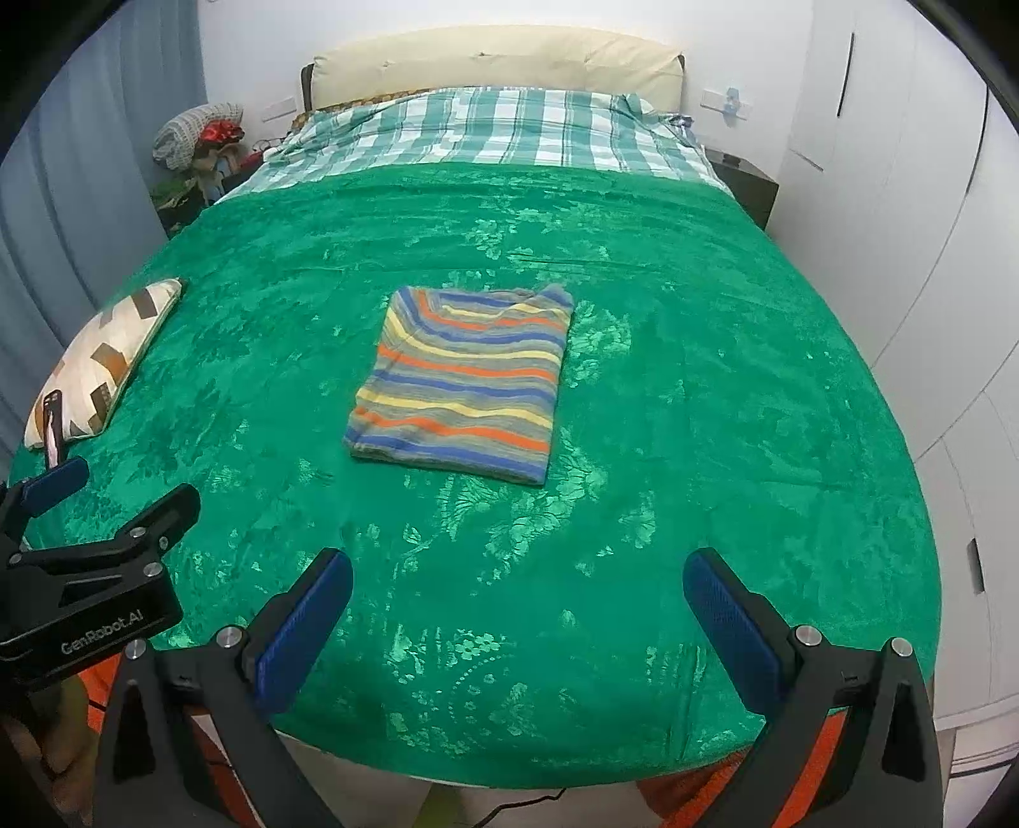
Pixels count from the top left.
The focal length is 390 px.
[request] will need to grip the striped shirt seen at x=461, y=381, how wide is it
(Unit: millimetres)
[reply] 193 mm
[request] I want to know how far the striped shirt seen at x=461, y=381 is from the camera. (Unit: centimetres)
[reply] 39.1 cm
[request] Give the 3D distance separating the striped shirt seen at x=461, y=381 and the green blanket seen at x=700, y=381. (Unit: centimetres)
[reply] 26.8 cm
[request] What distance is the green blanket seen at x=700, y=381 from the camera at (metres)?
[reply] 0.411 m
